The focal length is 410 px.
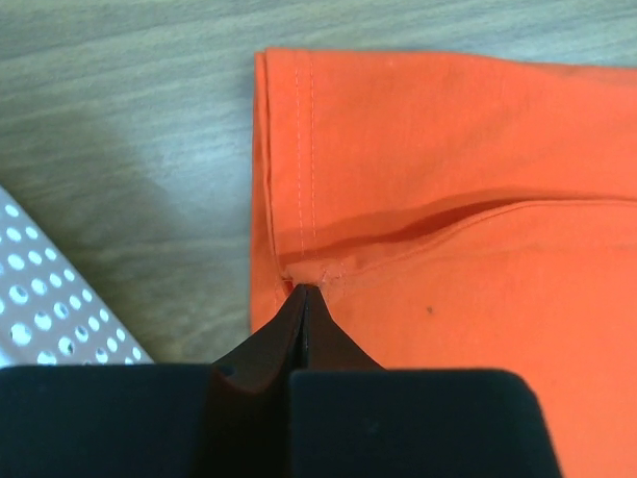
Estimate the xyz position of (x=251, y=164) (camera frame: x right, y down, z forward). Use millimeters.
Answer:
(-30, -33, 182)

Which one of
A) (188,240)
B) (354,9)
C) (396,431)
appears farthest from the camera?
(188,240)

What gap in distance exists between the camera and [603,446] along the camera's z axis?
0.731ft

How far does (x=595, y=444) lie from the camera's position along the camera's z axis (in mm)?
222

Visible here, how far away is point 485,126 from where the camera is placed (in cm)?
17.6

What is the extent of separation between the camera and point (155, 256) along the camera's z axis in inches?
7.54

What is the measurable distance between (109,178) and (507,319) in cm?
20.1

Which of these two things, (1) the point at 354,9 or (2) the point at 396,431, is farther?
(1) the point at 354,9

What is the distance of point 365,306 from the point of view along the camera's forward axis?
0.20 m

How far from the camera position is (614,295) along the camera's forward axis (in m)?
0.20

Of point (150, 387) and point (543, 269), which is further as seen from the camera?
point (543, 269)

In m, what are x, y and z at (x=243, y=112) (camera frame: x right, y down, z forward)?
(-0.033, -0.054, 0.177)

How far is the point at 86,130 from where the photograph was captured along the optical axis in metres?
0.18

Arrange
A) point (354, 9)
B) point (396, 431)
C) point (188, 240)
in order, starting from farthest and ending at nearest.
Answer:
point (188, 240) → point (354, 9) → point (396, 431)

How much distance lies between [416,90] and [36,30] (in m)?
0.16

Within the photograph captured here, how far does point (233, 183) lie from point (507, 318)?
0.15 meters

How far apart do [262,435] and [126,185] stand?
159mm

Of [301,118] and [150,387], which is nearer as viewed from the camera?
[150,387]

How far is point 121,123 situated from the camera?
0.18m

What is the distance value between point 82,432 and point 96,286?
0.19 metres

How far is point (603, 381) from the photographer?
0.704 feet

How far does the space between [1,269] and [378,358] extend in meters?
0.16

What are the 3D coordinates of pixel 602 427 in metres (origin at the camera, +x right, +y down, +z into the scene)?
(0.158, 0.105, 0.221)
